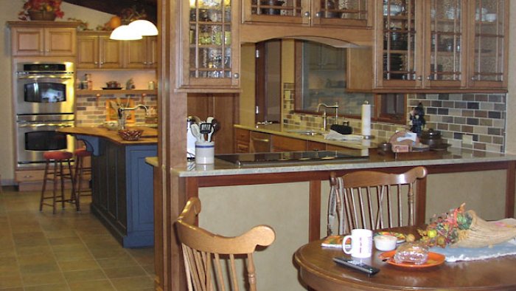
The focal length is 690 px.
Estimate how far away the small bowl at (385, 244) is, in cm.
256.6
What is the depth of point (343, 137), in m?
5.914
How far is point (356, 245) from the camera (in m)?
2.479
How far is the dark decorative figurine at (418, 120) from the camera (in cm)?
532.0
